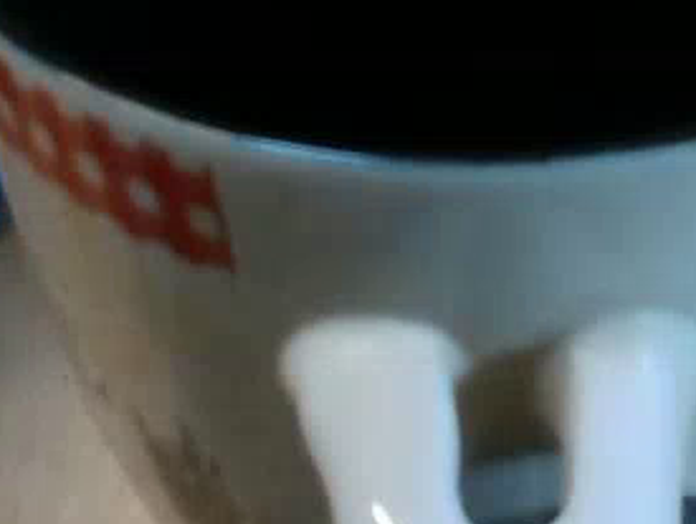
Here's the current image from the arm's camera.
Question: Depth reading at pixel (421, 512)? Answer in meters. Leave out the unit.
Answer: 0.092

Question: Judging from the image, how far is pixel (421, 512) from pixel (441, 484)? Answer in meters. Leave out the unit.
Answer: 0.002

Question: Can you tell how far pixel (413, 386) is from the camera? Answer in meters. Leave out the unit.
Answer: 0.096

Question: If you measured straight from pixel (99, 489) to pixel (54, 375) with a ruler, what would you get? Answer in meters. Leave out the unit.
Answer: 0.043

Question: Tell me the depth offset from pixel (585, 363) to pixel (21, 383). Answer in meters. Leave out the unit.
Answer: 0.315

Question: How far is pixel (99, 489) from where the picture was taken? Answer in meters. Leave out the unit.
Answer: 0.381

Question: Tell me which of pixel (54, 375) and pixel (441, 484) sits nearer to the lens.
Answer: pixel (441, 484)

